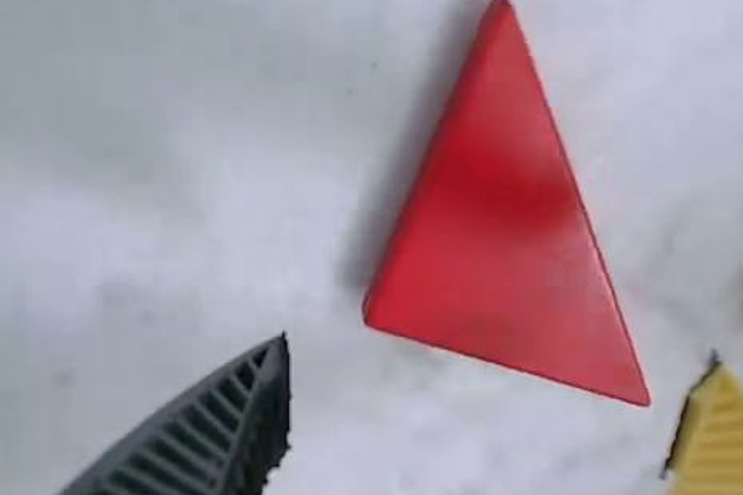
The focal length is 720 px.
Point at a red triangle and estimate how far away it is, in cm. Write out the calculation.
Pixel: (494, 275)
Edges: (380, 267), (578, 198)
Size in pixels = sqrt((578 - 380)^2 + (267 - 198)^2) = 210 px
True size ≈ 3.9 cm
Distance from the camera = focal length * true size / size in pixels = 720 * 3.9 / 210 = 13.4 cm
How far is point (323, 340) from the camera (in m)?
0.160
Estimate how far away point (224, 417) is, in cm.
10.4
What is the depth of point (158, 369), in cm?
16.5
